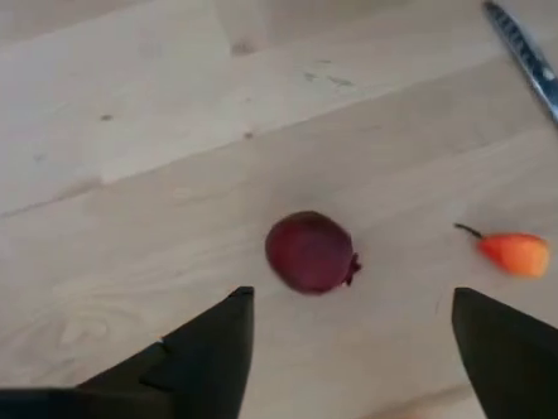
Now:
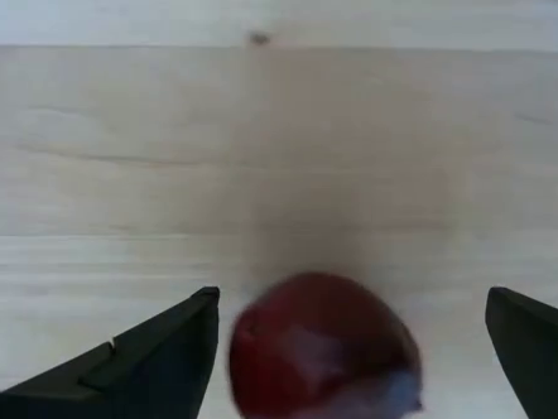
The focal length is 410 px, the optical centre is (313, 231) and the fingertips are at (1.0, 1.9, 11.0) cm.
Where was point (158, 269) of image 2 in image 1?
[237, 244]
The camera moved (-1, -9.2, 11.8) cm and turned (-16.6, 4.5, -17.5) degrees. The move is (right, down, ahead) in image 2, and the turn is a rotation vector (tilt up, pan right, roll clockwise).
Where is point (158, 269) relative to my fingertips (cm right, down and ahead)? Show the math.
Same point in image 1: (237, 244)
Lens distortion: small
Corrected for the turn = (237, 244) rotated by (16.6, -4.5, 17.5) degrees = (218, 93)
Parallax in y = 93 − 269 = -176 px
Pixels from centre = 93 − 231 = -138 px
Depth = (focal length × move down − pixels from centre × move ahead) ÷ parallax = (410 × (-9.2) − (-138) × 11.8) ÷ (-176) = (-3772 − (-1628.4)) ÷ (-176) = -2143.6 ÷ (-176) = 12.2 cm
Right of the camera = (x − centre x) × depth ÷ focal length = (158 − 313) × 12.2 ÷ 410 = -4.6 cm
Down from the camera = (y − centre y) × depth ÷ focal length = (269 − 231) × 12.2 ÷ 410 = 1.1 cm
Offset = (right, down, depth) − fingertips = (-4.6, 1.1, 12.2) − (1.0, 1.9, 11.0) = (-5.6, -0.8, 1.2) cm
Between the fingers? no
